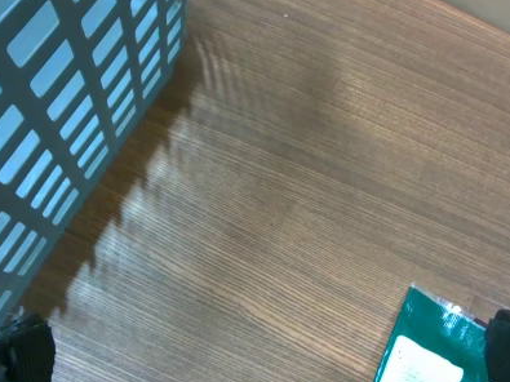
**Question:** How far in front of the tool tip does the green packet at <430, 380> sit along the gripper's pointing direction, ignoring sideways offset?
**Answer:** The green packet at <430, 380>: 139 millimeters.

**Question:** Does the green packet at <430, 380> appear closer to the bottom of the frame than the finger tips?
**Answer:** Yes.

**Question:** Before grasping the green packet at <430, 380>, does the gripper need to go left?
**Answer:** No

